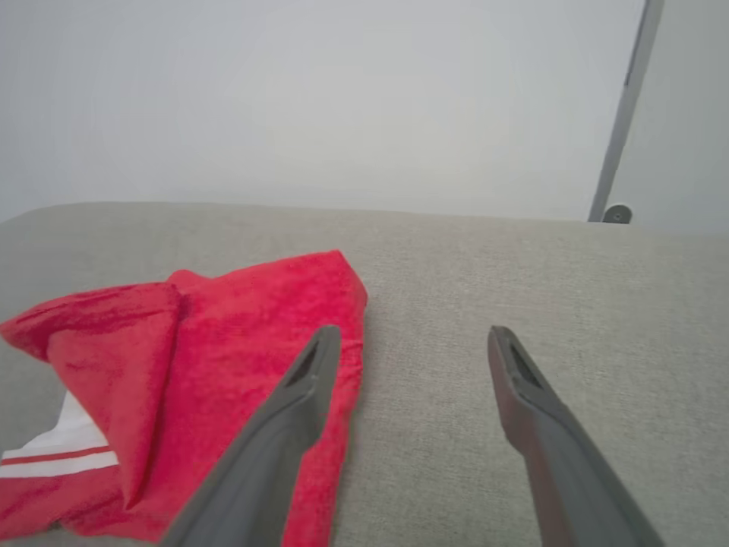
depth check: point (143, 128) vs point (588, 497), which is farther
It's point (143, 128).

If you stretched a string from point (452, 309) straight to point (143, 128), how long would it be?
Looks like 709 mm.

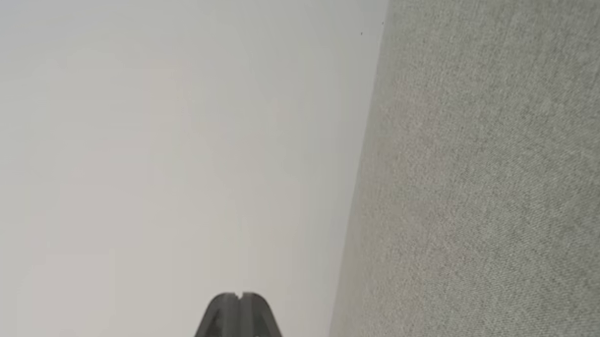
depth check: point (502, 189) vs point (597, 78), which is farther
It's point (502, 189).

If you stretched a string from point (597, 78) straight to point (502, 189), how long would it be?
Looks like 56 mm.

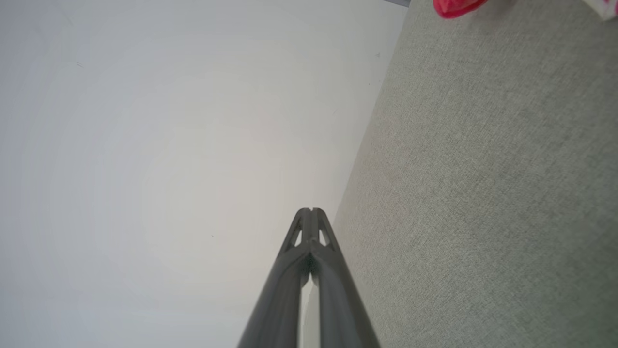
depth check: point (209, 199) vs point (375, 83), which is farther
It's point (209, 199).

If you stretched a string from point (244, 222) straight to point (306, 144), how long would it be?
Looks like 307 mm.

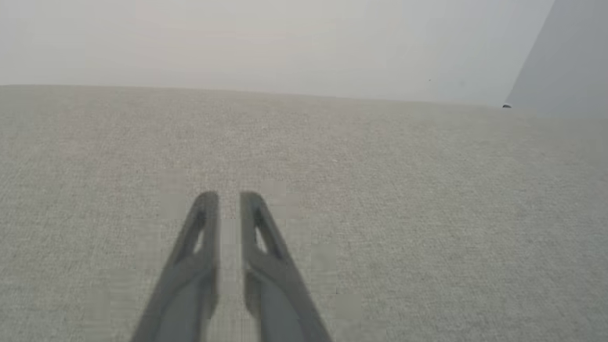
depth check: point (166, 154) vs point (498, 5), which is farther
It's point (498, 5).

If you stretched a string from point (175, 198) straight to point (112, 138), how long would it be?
Looks like 108 mm.

